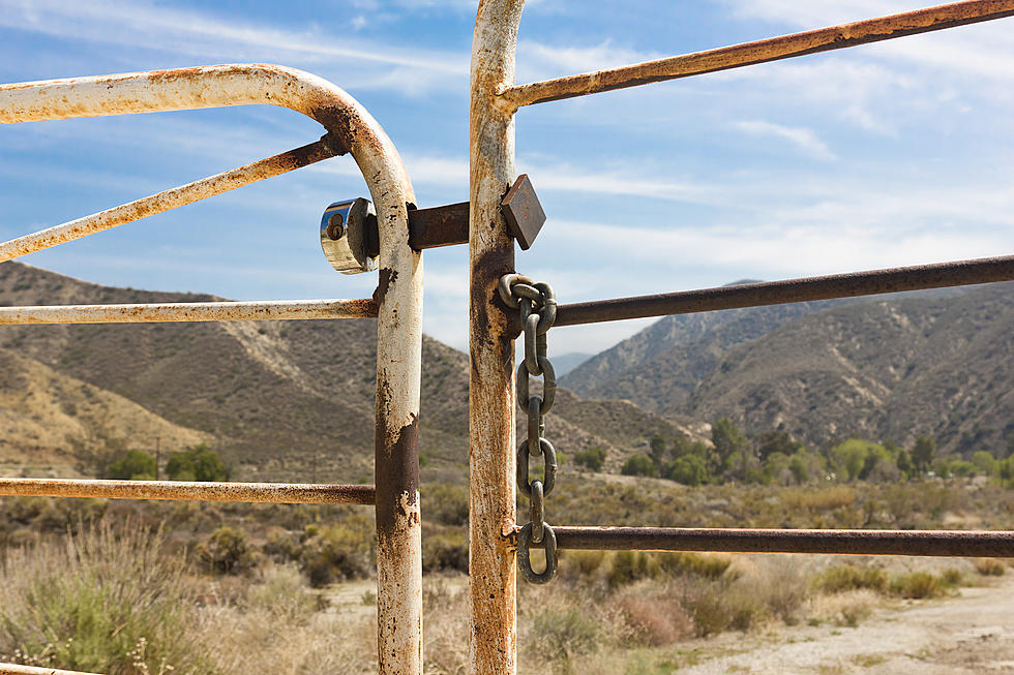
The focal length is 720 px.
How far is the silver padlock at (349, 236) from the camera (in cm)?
116.7
